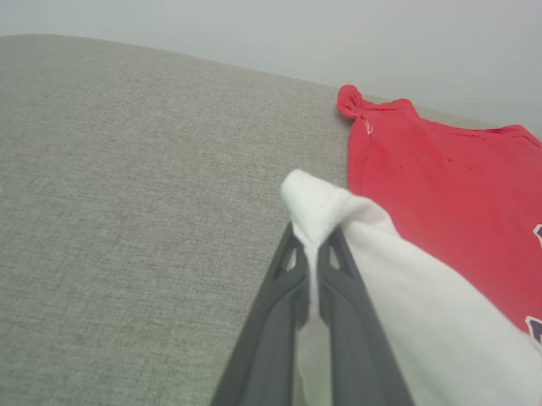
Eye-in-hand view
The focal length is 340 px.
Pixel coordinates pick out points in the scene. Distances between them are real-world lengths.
So how far is the spot at pixel (x=104, y=172) from the spot at pixel (x=487, y=62)?

Best guess: 566mm.

Measure the spot at pixel (x=247, y=27) to the pale wall located at (x=372, y=21), straight line.

About 197mm.

Tell me how far it is between the spot at pixel (x=17, y=114) and the spot at pixel (x=235, y=92).

My estimate is 166mm.

How far apart are the spot at pixel (x=525, y=250) and the spot at pixel (x=145, y=28) in real space, point to point?

613mm

the depth at the spot at pixel (x=17, y=114)?

Roughly 260mm from the viewpoint.

In this photo, does the pale wall located at (x=372, y=21) lie less than 300mm from the point the shot was taken from?

nope

Which one is closer up, the spot at pixel (x=487, y=62) or the spot at pixel (x=145, y=28)?

That would be the spot at pixel (x=487, y=62).

What is the distance between the camera and the spot at pixel (x=247, y=27)?

It's about 535mm away.

